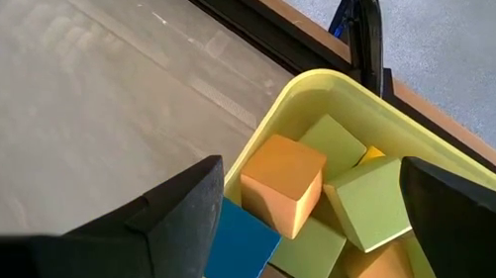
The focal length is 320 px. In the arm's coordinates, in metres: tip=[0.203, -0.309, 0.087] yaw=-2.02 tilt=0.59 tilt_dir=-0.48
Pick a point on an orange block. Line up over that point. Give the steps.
Orange block: pixel (281, 183)
Spot straight below the gripper: (301, 180)
Offset right in the picture ≈ -0.008 m
Offset up in the picture ≈ -0.002 m
Picture right, in the arm's axes = (cos(yaw), sin(yaw)) = (cos(-2.02), sin(-2.02)) = (-0.434, -0.901)
Picture up, in the arm's axes = (-sin(yaw), cos(yaw)) = (0.901, -0.434)
Move = offset right × picture right + offset up × picture up = -0.008 × (-0.434, -0.901) + (-0.002) × (0.901, -0.434) = (0.002, 0.008) m
Goal = tip + move = (0.203, -0.309) + (0.002, 0.008) = (0.205, -0.301) m
Distance to move = √(0.002² + 0.008²) = 0.008 m
Already lined up (within 0.02 m)? 0.008 < 0.02, so yes
